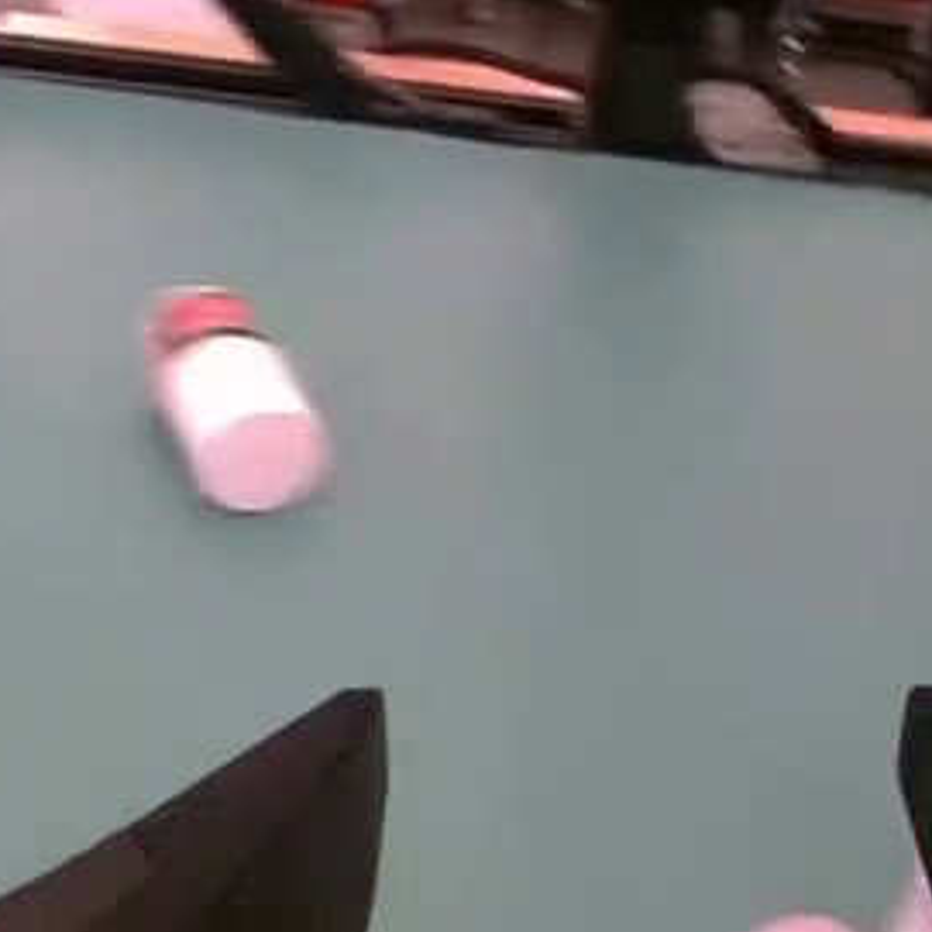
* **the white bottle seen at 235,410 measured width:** 3.4 centimeters
